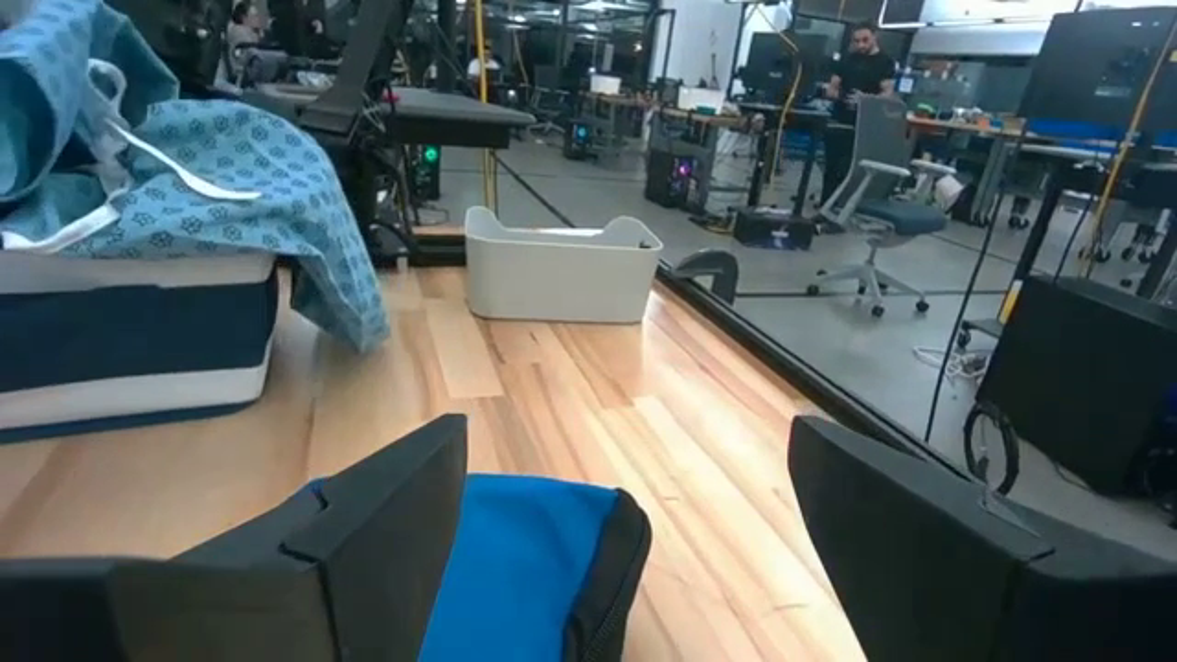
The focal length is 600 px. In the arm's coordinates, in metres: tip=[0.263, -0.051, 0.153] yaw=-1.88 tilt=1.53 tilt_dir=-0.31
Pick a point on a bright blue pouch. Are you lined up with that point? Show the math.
Bright blue pouch: at (525, 541)
Going straight down, the gripper lands: below the image
Gap right in the image: about -0.022 m
Gap up in the image: about 0.084 m
Image right, in the arm's axes = (cos(yaw), sin(yaw)) = (cos(-1.88), sin(-1.88)) = (-0.304, -0.953)
Image up, in the arm's axes = (-sin(yaw), cos(yaw)) = (0.953, -0.304)
Move = gap right * image right + gap up * image up = -0.022 * (-0.304, -0.953) + 0.084 * (0.953, -0.304) = (0.087, -0.005) m
New position = tip + move = (0.263, -0.051) + (0.087, -0.005) = (0.350, -0.056) m
Distance to move = sqrt(0.087^2 + (-0.005)^2) = 0.087 m
Lined up (within 0.02 m)? 0.087 >= 0.02, so no
